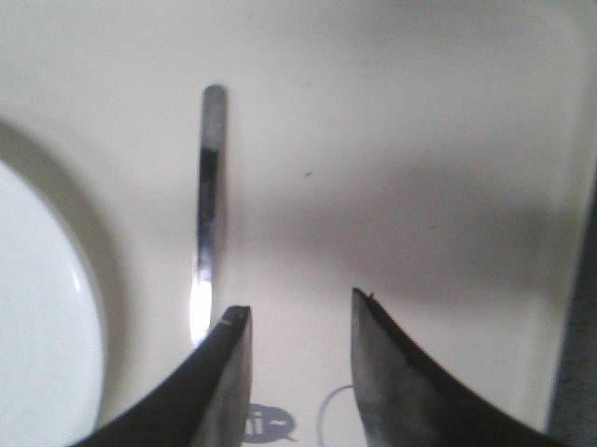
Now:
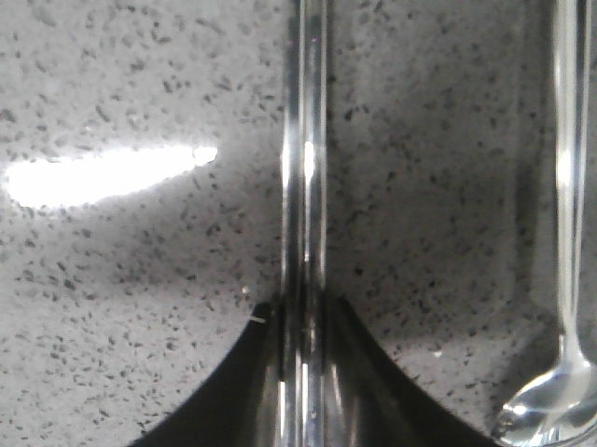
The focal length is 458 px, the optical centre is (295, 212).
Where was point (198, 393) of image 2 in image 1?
on the gripper
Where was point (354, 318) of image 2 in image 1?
on the gripper
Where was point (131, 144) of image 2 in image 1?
out of view
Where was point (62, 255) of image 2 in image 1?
out of view
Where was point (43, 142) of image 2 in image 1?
out of view
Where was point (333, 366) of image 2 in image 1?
on the gripper
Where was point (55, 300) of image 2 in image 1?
out of view
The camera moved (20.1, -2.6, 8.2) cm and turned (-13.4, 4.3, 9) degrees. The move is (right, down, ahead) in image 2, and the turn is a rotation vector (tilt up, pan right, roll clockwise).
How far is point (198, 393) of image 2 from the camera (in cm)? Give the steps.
Match in image 1: it moves with the camera, so can't triangulate
Depth by eye ≈ 7.6 cm
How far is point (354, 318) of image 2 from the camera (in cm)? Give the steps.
Match in image 1: it moves with the camera, so can't triangulate
Depth by eye ≈ 10.2 cm
